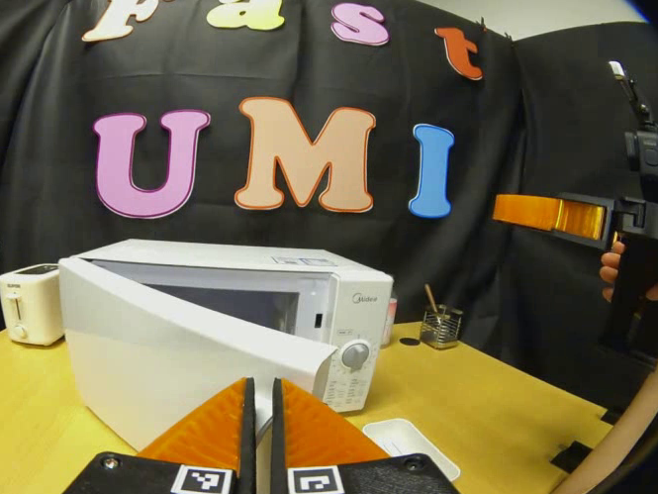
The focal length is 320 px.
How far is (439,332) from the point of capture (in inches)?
27.38

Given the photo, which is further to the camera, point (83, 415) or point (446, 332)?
point (446, 332)

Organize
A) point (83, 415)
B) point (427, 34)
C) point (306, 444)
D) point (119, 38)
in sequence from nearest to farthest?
point (306, 444)
point (83, 415)
point (119, 38)
point (427, 34)

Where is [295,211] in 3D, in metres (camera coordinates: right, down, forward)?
(-0.076, -0.093, 0.719)

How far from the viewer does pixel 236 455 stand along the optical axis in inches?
2.93

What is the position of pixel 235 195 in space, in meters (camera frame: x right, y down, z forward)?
(-0.205, -0.132, 0.676)

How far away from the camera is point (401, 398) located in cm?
46.5

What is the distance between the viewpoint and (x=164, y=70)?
1.986ft

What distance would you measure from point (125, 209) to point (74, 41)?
2.223 feet

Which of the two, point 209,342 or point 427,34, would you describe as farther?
point 427,34

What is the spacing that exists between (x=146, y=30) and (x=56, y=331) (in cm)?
93.1

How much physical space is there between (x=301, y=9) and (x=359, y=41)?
0.672 feet

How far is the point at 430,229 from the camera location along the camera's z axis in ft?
2.791

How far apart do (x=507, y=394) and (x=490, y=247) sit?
0.582 metres

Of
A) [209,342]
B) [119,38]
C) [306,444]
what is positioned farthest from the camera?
[119,38]

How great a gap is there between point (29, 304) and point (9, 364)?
148mm

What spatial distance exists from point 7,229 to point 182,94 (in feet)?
2.047

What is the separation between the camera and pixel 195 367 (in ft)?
0.506

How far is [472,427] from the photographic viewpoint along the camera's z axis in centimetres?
36.2

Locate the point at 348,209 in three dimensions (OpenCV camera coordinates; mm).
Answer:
(49, -101, 754)

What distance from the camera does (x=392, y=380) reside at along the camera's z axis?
1.754 feet

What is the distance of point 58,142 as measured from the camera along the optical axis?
21.48 inches
